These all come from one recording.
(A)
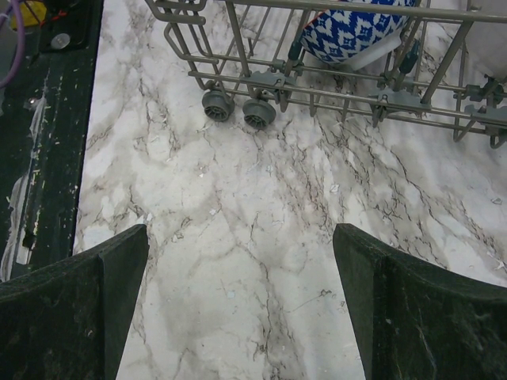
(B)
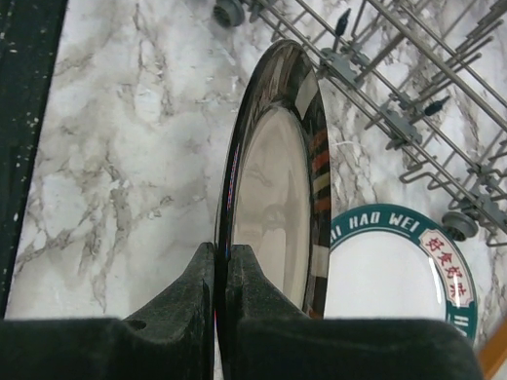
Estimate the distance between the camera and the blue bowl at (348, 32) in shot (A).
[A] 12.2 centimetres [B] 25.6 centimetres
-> B
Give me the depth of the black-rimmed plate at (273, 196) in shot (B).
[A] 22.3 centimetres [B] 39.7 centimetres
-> A
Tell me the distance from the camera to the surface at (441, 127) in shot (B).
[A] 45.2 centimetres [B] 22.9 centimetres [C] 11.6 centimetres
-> A
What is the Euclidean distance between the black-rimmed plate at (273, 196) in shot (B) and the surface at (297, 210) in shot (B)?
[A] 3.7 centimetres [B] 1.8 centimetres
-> A
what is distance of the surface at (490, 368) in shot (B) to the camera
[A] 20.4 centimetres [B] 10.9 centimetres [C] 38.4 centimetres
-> C
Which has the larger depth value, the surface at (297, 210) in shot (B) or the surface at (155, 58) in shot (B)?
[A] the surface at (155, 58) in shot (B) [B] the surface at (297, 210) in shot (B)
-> A
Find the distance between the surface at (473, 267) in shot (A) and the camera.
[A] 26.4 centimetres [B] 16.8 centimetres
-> A
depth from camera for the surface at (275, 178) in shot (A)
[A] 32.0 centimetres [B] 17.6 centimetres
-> A
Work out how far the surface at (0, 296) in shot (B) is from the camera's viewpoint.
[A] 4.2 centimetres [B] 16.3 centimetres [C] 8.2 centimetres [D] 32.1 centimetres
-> D
